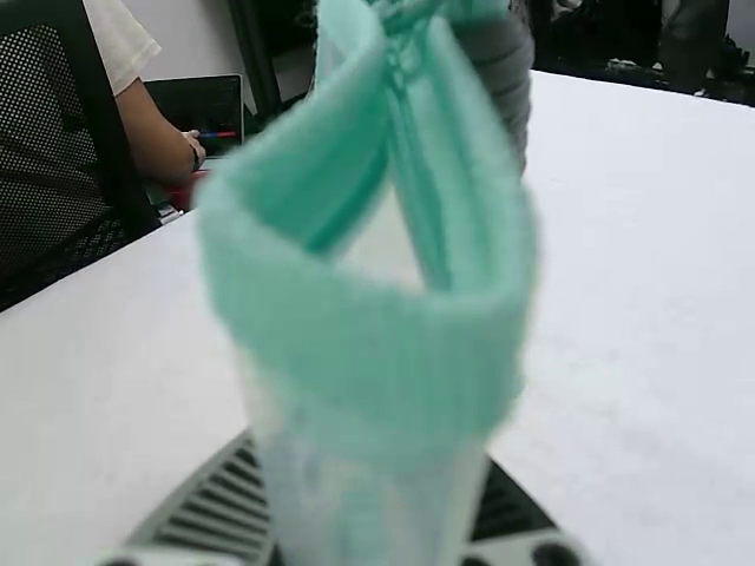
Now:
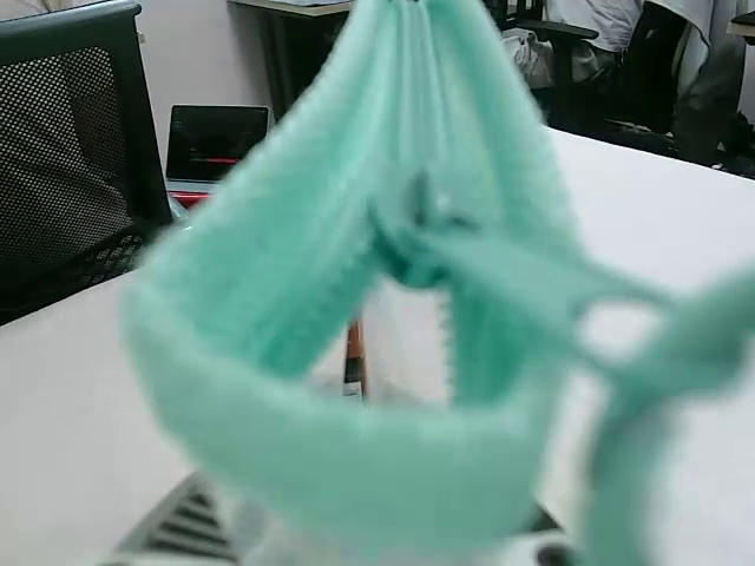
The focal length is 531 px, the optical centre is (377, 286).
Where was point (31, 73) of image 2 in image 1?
out of view
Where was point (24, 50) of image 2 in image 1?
out of view
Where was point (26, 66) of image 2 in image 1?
out of view
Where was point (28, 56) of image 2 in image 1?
out of view
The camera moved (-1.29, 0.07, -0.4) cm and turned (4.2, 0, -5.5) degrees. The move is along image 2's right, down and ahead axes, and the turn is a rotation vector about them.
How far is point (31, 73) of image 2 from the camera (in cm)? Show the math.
In image 1: out of view, so can't triangulate
Depth ≈ 46.0 cm
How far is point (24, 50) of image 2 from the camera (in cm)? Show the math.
In image 1: out of view, so can't triangulate
Depth ≈ 45.1 cm
